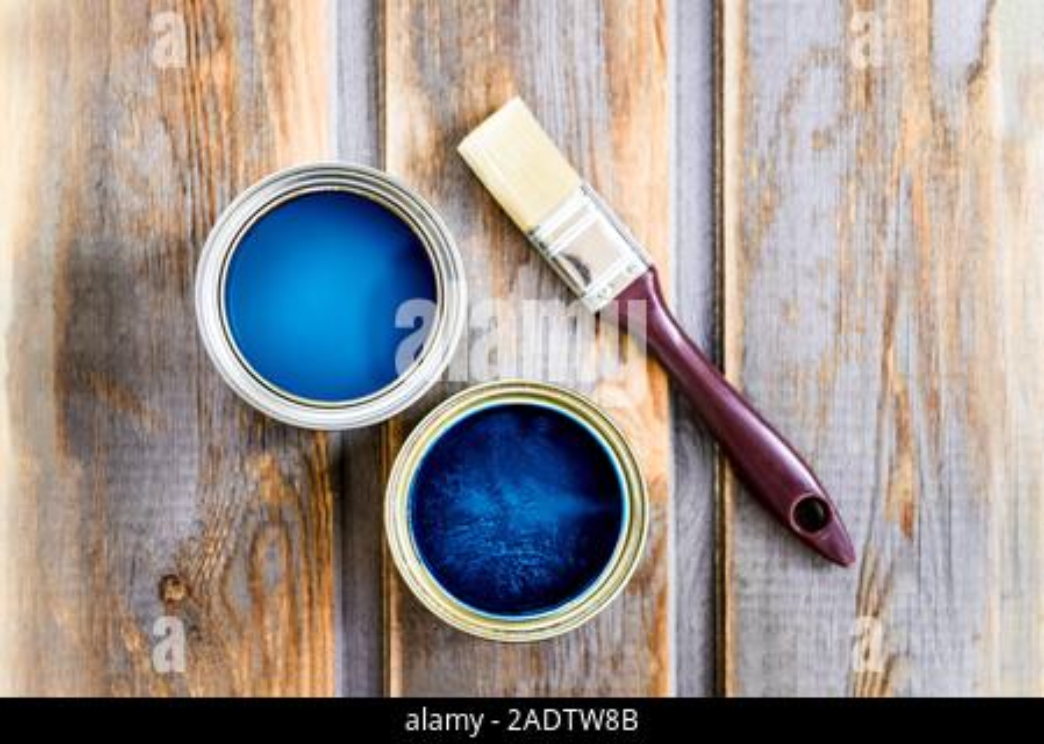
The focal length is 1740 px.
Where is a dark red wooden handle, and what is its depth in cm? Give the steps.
Location: (740, 428)
Opposite edges: (628, 287), (849, 563)
Apparent size = sqrt((849 - 628)**2 + (563 - 287)**2) = 354 px
Actual size ~ 13.9 cm
Distance from the camera = focal length * actual size / apparent size = 1740 * 13.9 / 354 = 68.3 cm
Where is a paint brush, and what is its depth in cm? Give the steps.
Location: (638, 289)
Opposite edges: (484, 122), (847, 563)
Apparent size = sqrt((847 - 484)**2 + (563 - 122)**2) = 571 px
Actual size ~ 22.3 cm
Distance from the camera = focal length * actual size / apparent size = 1740 * 22.3 / 571 = 68.0 cm
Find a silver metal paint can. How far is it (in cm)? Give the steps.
Location: (438, 324)
Opposite edges: (196, 282), (466, 310)
Apparent size = sqrt((466 - 196)**2 + (310 - 282)**2) = 271 px
Actual size ~ 10.1 cm
Distance from the camera = focal length * actual size / apparent size = 1740 * 10.1 / 271 = 64.8 cm
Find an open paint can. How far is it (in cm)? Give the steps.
Location: (331, 296)
Opposite edges: (198, 266), (463, 326)
Apparent size = sqrt((463 - 198)**2 + (326 - 266)**2) = 272 px
Actual size ~ 10.2 cm
Distance from the camera = focal length * actual size / apparent size = 1740 * 10.2 / 272 = 65.2 cm
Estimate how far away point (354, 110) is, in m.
0.69
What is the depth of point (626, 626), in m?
0.70
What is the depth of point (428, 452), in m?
0.66
